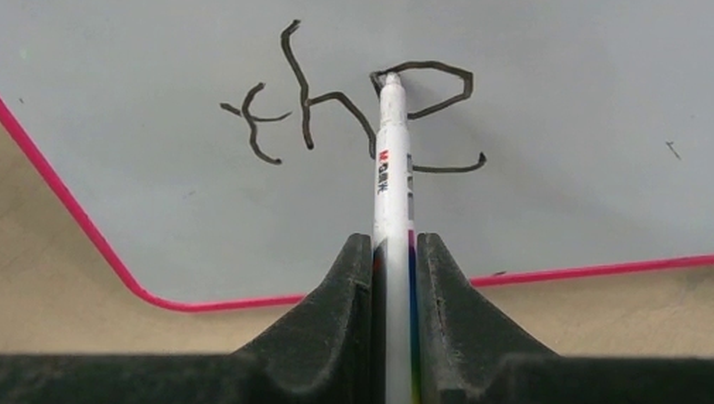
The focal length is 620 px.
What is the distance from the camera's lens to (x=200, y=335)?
1.050ft

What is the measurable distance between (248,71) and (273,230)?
0.077 m

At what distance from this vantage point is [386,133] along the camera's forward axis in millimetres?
178

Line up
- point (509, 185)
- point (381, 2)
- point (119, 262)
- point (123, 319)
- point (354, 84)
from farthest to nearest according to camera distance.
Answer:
point (123, 319) > point (119, 262) > point (509, 185) > point (354, 84) > point (381, 2)

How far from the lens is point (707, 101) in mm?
197

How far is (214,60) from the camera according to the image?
0.202 metres

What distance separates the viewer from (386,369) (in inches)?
3.49

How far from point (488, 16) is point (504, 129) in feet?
0.146

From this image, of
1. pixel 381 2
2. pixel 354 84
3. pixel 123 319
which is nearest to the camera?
pixel 381 2

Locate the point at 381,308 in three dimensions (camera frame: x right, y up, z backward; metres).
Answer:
(0.004, -0.018, -0.104)

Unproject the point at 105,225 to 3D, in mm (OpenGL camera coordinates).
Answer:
(-103, -9, -262)

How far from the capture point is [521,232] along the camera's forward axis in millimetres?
248

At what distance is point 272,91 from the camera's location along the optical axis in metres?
0.209

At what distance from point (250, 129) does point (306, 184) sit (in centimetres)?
3.1

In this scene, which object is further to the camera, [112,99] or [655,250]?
[655,250]

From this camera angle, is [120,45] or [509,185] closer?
[120,45]

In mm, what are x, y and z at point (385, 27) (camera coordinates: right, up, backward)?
(9, 54, -188)

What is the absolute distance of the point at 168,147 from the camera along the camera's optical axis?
230 millimetres

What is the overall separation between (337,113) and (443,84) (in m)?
0.038

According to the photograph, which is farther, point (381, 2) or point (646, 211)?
point (646, 211)

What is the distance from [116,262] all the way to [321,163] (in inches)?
4.37

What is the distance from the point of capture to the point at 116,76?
0.209 meters

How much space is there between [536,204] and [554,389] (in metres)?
0.213
